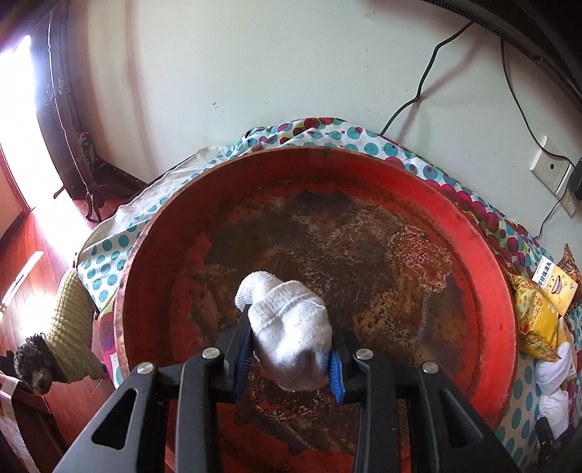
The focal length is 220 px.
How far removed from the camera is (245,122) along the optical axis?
19.62 inches

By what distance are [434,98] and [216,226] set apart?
1.319 feet

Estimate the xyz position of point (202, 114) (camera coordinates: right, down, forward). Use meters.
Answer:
(-0.255, -0.409, 0.542)

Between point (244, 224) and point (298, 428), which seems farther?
point (244, 224)

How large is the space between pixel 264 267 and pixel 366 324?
0.09 metres

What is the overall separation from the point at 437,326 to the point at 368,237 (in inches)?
4.21

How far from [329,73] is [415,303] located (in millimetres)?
415

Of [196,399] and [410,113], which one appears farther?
[410,113]

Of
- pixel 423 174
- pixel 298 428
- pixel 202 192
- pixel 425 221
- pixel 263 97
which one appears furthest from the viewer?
pixel 263 97

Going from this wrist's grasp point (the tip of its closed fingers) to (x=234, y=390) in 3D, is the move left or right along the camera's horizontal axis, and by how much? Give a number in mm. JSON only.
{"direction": "left", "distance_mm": 17}

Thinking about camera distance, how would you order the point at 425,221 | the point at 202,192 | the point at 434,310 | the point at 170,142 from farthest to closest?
the point at 170,142 > the point at 425,221 > the point at 202,192 > the point at 434,310

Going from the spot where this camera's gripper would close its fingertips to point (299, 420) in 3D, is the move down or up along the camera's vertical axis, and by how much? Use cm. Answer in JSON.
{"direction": "down", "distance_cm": 6.9}

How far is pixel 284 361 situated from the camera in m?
0.08

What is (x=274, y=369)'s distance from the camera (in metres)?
0.09

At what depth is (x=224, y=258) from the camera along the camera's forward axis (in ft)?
0.59

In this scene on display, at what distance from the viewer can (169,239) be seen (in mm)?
164

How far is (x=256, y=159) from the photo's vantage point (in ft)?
0.72

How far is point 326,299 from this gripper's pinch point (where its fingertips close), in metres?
0.04

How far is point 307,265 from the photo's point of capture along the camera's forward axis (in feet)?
0.60

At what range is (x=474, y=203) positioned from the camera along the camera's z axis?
252 millimetres

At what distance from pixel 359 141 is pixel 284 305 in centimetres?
33.5

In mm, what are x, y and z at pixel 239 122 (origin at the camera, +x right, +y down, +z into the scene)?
(-124, -337, 507)

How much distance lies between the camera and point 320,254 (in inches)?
7.48

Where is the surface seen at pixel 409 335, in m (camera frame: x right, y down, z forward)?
(0.096, 0.066, 0.147)

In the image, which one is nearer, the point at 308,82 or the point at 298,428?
the point at 298,428

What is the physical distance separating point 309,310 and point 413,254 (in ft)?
0.51

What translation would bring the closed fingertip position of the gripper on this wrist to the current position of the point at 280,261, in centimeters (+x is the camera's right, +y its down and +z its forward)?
(-0.5, -2.6, 5.2)
